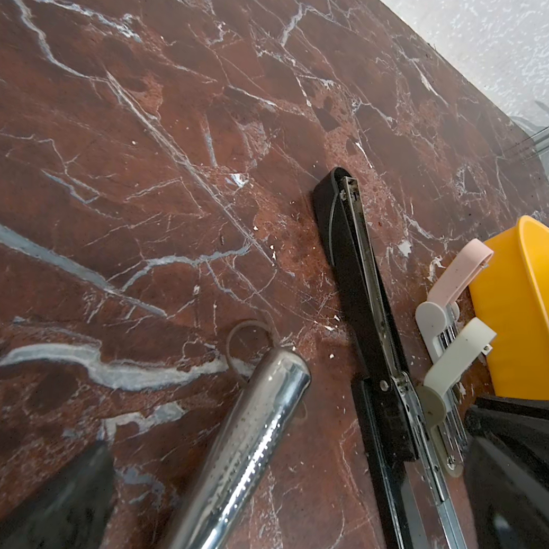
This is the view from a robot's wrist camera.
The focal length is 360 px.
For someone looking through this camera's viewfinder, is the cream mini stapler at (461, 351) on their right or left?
right
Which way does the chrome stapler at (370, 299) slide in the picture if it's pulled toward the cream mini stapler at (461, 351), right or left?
right
